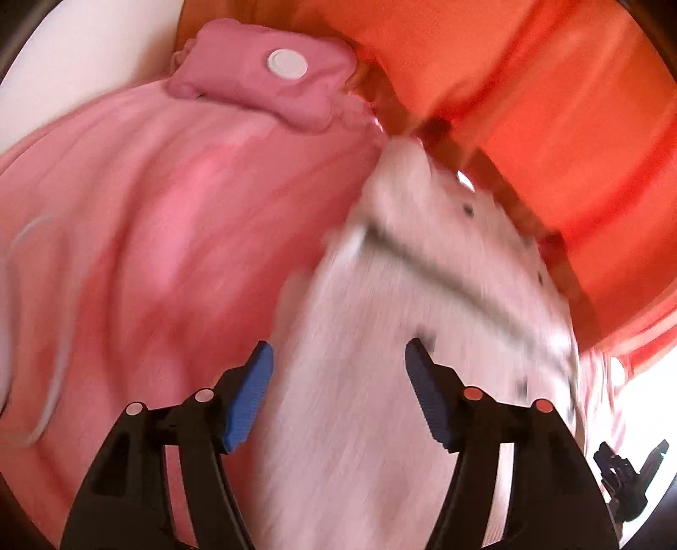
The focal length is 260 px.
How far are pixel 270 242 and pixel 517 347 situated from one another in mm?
279

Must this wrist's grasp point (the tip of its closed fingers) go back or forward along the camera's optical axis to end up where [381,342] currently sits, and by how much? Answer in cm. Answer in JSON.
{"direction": "forward", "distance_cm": 3.5}

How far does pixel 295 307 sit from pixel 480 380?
16.7cm

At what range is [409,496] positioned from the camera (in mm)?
113

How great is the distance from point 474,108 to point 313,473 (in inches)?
17.97

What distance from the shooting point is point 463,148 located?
1.171ft

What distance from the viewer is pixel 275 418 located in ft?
0.361

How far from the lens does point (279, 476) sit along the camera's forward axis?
9.6cm

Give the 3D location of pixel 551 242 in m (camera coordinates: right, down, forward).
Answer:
(0.446, -0.075, 0.403)

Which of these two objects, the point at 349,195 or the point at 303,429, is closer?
the point at 303,429

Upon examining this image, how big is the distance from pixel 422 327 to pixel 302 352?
0.098 metres

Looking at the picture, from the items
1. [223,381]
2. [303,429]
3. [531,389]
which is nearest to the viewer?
[223,381]

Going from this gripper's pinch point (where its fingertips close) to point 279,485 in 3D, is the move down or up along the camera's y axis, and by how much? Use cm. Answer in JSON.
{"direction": "down", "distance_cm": 6.3}

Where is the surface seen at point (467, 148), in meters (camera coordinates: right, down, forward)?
(0.215, -0.215, 0.352)

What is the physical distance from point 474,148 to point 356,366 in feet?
1.310

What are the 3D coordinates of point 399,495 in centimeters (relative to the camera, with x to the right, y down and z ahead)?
(3.7, 12.7, 11.1)

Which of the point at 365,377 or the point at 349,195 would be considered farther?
the point at 349,195

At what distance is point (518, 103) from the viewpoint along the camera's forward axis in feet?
0.821

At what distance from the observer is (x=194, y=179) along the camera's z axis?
0.534ft

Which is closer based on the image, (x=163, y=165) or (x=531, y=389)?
(x=163, y=165)

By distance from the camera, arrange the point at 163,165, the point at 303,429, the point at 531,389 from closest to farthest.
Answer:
the point at 303,429 < the point at 163,165 < the point at 531,389

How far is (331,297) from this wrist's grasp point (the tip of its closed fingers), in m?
0.042

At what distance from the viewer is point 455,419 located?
0.066 m

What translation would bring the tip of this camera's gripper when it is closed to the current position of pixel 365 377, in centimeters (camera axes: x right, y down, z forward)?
(1.7, 2.4, 1.6)

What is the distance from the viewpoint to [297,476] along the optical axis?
9.9cm

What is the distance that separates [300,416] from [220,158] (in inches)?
7.89

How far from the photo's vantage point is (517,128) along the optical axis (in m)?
0.289
